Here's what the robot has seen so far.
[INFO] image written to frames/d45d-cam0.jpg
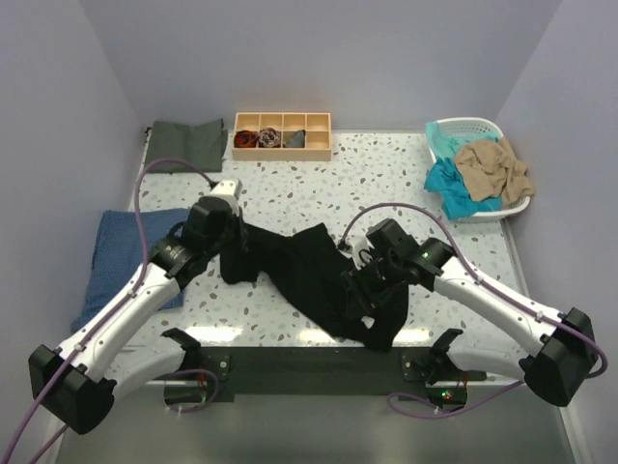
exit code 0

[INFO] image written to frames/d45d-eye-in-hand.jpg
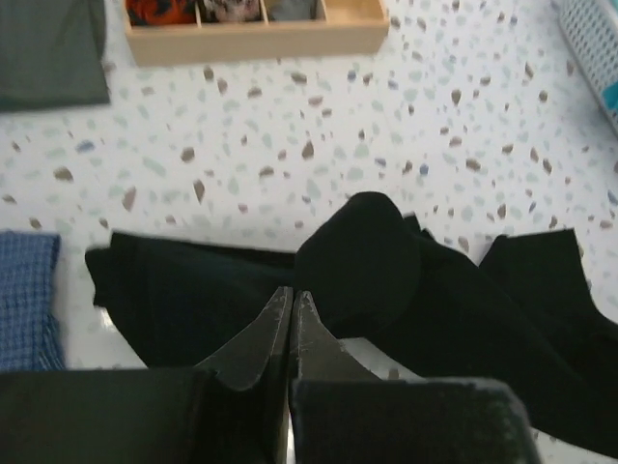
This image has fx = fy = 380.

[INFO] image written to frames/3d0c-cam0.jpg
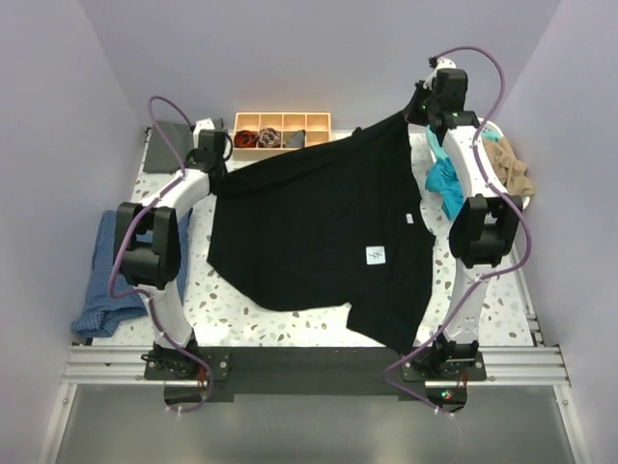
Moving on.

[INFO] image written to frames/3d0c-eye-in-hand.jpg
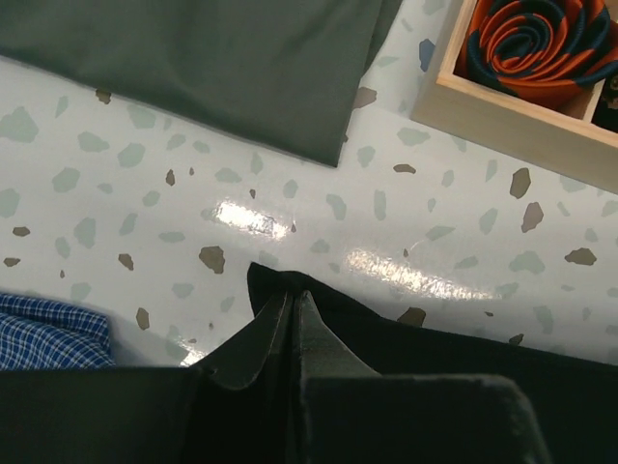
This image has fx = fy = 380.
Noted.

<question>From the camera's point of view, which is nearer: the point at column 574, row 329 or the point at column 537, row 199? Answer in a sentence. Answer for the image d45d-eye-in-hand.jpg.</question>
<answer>Of the point at column 574, row 329 and the point at column 537, row 199, the shallower in depth is the point at column 574, row 329.</answer>
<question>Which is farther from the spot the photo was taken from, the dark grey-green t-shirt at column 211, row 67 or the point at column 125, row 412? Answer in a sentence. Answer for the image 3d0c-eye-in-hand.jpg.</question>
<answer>Between the point at column 125, row 412 and the dark grey-green t-shirt at column 211, row 67, the one that lies farther from the camera is the dark grey-green t-shirt at column 211, row 67.</answer>
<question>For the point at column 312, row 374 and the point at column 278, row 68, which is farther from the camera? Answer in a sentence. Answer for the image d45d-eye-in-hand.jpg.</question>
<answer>For the point at column 312, row 374 versus the point at column 278, row 68, the deeper object is the point at column 278, row 68.</answer>
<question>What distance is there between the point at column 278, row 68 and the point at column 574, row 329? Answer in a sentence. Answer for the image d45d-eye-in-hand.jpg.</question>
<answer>Measured point to point, the point at column 278, row 68 and the point at column 574, row 329 are 46.9 cm apart.</answer>
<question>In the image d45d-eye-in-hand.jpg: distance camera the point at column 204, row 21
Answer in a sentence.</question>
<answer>The z-distance from the camera to the point at column 204, row 21 is 42.5 cm.</answer>
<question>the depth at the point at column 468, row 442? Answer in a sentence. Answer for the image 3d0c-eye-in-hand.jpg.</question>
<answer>The point at column 468, row 442 appears at a camera distance of 3.0 cm.</answer>
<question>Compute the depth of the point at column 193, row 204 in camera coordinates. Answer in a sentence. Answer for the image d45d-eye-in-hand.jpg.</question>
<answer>The image puts the point at column 193, row 204 at a depth of 41.3 cm.</answer>
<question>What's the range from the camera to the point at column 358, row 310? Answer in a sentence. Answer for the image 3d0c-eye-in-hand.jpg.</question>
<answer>From the lens, the point at column 358, row 310 is about 23.6 cm away.</answer>
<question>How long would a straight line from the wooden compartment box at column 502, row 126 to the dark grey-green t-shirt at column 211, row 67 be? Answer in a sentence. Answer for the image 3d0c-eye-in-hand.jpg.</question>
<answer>Measured in 3D, the distance from the wooden compartment box at column 502, row 126 to the dark grey-green t-shirt at column 211, row 67 is 17.1 cm.</answer>
